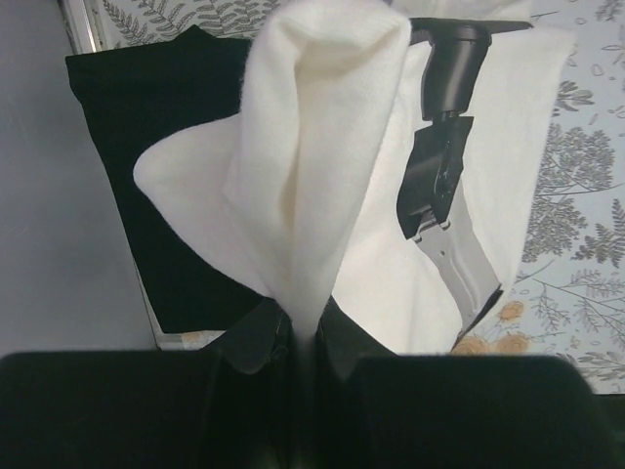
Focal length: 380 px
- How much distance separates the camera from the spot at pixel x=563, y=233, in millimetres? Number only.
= 295
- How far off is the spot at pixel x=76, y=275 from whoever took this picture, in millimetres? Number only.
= 275
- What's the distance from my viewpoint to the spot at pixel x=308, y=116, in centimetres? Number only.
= 13.0
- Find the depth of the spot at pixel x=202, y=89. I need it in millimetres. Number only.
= 245
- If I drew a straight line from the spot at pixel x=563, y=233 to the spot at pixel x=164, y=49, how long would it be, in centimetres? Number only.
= 31.8
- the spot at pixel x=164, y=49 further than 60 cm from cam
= no
